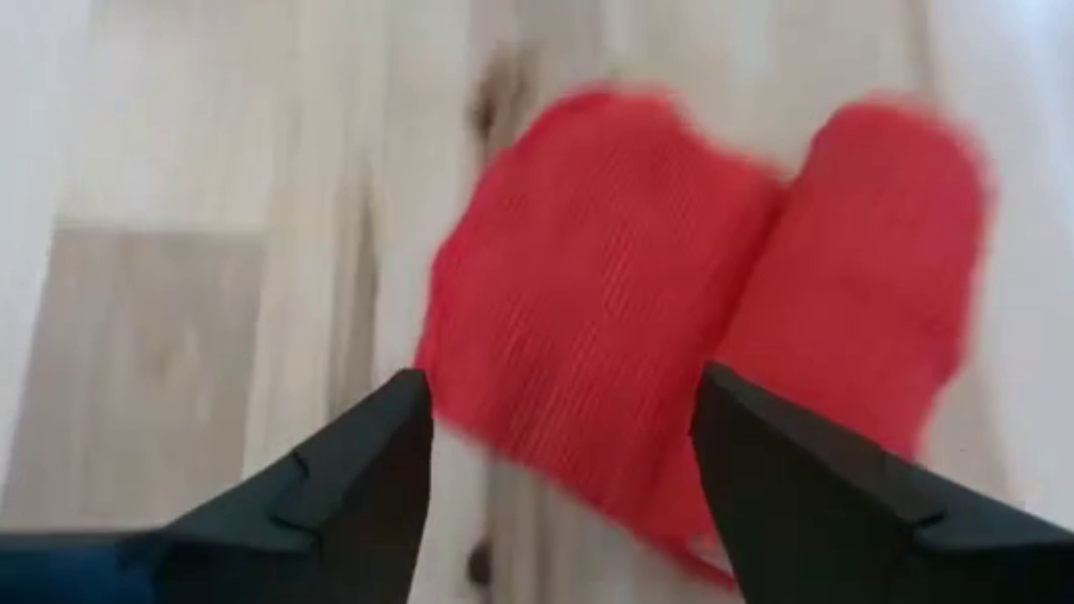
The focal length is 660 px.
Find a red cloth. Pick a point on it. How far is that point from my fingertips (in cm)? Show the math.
Where the fingertips would meet: at (567, 405), depth ≈ 10.9 cm
Red cloth: at (619, 226), depth ≈ 14.2 cm
Forward = object depth - fingertip depth = 14.2 - 10.9 = 3.3 cm
Right of the fingertips ≈ 1.4 cm
Down from the fingertips ≈ -3.3 cm
Total distance = √(forward² + right² + down²) = √(3.3² + 1.4² + (-3.3)²) = 4.9 cm
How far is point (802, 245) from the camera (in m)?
0.133
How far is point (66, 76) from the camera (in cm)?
14.8
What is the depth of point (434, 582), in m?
0.127
